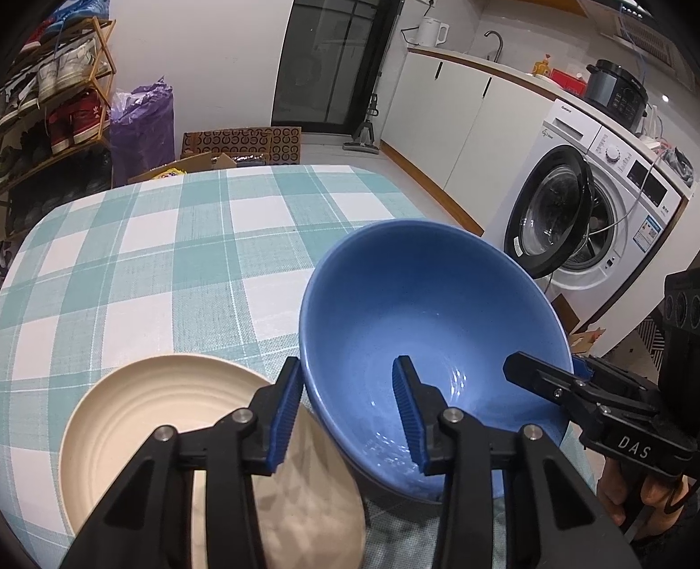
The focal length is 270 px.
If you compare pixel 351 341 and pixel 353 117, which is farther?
pixel 353 117

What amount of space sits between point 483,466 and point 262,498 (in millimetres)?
141

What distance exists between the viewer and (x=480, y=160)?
116.2 centimetres

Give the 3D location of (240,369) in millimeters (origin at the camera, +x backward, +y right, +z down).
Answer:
(-153, -67, 52)

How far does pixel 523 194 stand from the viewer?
0.873 meters

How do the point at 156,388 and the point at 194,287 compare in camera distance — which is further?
the point at 194,287

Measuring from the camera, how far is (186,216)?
30.2cm

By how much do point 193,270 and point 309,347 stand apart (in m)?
0.205

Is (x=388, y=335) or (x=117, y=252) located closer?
(x=388, y=335)

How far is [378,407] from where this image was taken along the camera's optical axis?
0.496ft

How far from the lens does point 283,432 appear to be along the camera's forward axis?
0.078m

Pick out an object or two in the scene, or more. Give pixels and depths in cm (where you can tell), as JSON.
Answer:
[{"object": "washing machine", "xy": [574, 210]}, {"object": "cream ridged plate", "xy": [151, 419], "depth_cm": 13.7}, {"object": "purple bag", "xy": [142, 125], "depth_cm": 50.1}, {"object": "checked tablecloth", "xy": [128, 264], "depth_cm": 23.1}, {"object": "blue bowl", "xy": [431, 330], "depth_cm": 19.2}]

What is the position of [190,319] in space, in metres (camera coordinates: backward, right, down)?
(-0.212, -0.141, 0.030)

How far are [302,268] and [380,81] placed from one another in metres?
1.871

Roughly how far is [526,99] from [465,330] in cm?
127.0

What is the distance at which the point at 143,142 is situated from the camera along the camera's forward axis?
1.792 feet

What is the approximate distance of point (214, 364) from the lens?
6.02 inches

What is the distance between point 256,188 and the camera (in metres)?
0.375
